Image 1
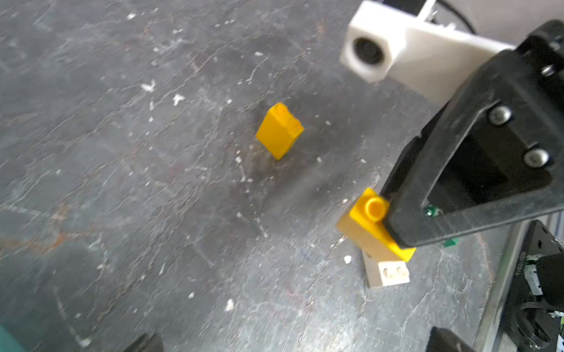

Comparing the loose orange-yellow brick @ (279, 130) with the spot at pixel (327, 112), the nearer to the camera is the loose orange-yellow brick @ (279, 130).
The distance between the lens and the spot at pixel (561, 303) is 29 centimetres.
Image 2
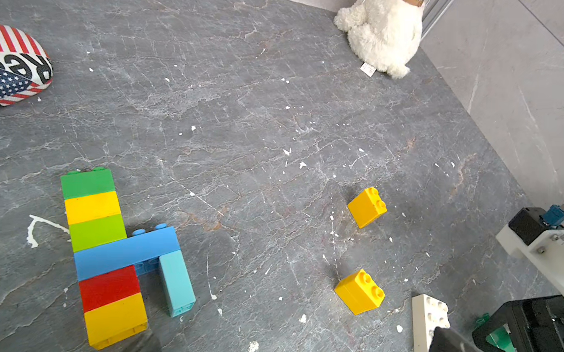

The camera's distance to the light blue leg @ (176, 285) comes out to 20 centimetres.
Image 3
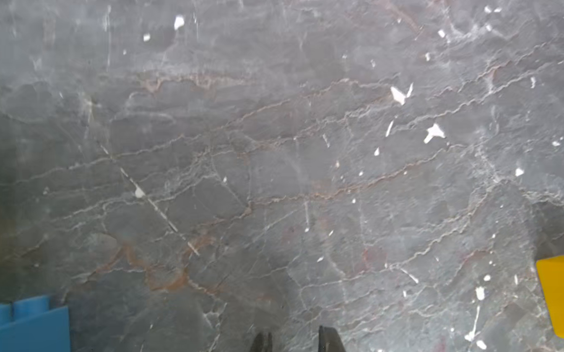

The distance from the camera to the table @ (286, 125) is 13 centimetres.
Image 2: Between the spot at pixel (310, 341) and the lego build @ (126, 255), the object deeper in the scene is the spot at pixel (310, 341).
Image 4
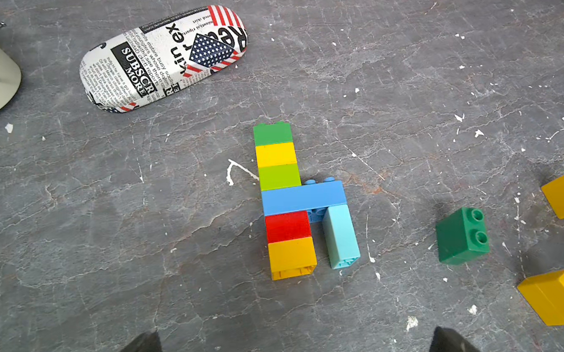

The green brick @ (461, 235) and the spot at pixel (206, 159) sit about 22 centimetres from each other.
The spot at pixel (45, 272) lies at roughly 21 centimetres from the camera.
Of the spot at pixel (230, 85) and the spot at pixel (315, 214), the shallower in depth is the spot at pixel (315, 214).
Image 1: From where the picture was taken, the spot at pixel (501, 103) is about 11 centimetres away.
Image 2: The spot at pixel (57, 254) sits 21 centimetres from the camera.
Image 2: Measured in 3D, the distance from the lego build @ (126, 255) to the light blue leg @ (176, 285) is 4 centimetres.
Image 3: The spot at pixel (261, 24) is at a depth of 14 centimetres.
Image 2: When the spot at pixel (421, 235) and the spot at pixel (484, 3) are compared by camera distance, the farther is the spot at pixel (484, 3).
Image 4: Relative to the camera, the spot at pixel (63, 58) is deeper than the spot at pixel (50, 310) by 11 centimetres.
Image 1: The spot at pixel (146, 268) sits 19 centimetres from the camera.
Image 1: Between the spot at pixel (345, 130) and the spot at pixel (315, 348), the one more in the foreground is the spot at pixel (315, 348).
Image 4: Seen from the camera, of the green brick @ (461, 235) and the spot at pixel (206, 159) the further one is the spot at pixel (206, 159).
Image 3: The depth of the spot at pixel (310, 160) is 13 centimetres.
